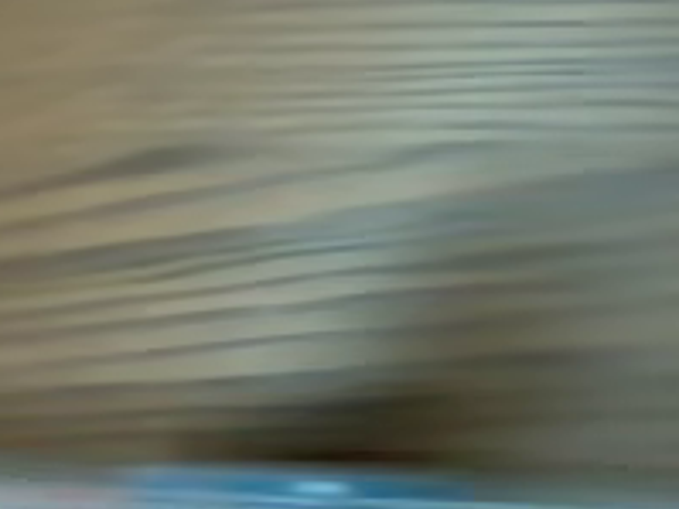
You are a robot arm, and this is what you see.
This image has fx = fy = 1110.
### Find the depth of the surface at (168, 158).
About 31 cm.

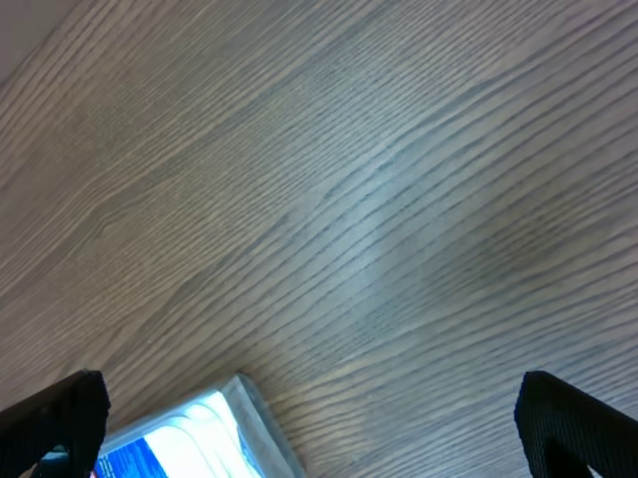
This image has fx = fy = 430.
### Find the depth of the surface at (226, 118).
About 34 cm.

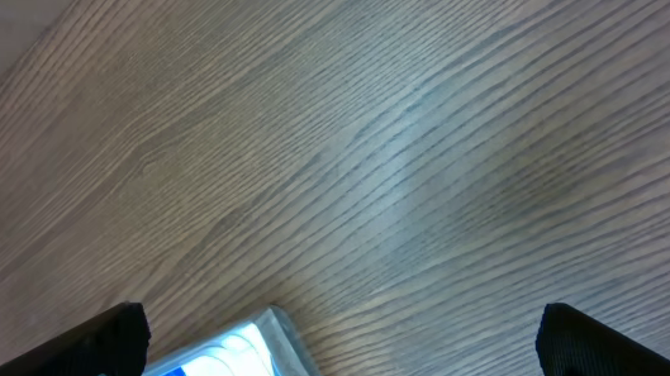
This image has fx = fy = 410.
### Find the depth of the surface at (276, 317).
About 35 cm.

